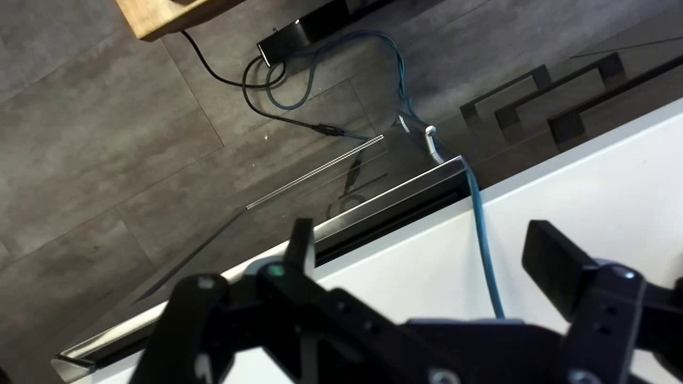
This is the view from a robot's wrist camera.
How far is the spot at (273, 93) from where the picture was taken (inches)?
49.5 in
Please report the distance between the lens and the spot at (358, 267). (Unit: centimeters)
42.1 cm
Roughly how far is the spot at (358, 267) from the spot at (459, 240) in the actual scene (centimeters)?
10.9 cm
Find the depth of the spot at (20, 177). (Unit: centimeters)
142.7 cm
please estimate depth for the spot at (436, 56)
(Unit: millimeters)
1193 mm
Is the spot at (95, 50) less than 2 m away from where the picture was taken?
Yep
